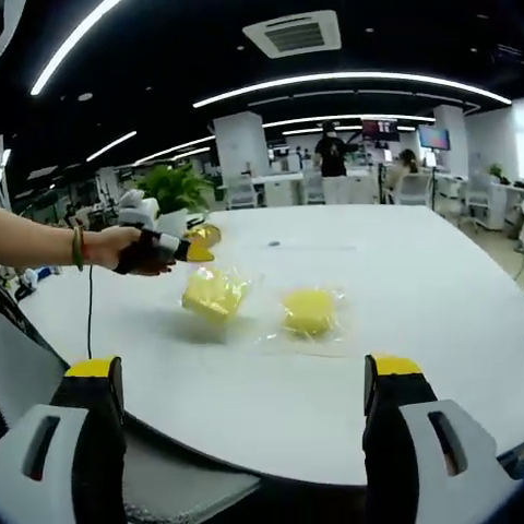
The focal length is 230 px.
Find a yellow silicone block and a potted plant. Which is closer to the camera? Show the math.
Yellow silicone block: pixel (215, 294), depth ≈ 36.3 cm
Potted plant: pixel (177, 188), depth ≈ 84.6 cm
Comparison: 36.3 < 84.6
Closer: yellow silicone block
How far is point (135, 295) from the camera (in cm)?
54.3
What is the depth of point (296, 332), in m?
0.335
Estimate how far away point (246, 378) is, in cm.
27.3
